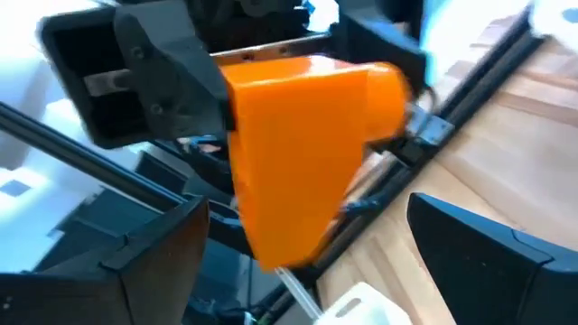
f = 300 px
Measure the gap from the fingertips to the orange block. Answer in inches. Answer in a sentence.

The orange block is located 1.8 inches from the end effector's fingertips.

